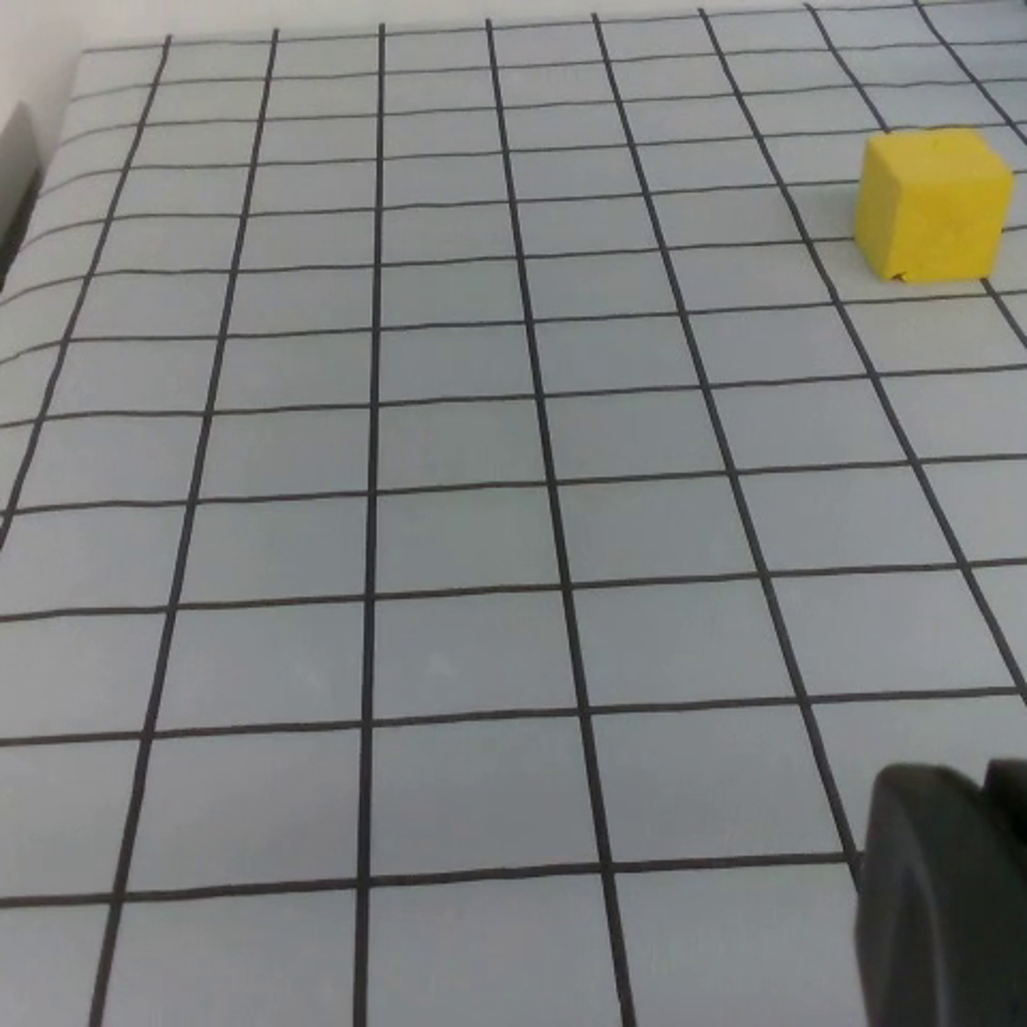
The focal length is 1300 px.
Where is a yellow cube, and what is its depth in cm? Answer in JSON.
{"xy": [938, 204], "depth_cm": 43.4}
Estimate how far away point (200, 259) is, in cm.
48.0
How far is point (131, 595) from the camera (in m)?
0.34
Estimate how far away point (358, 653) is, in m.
0.32
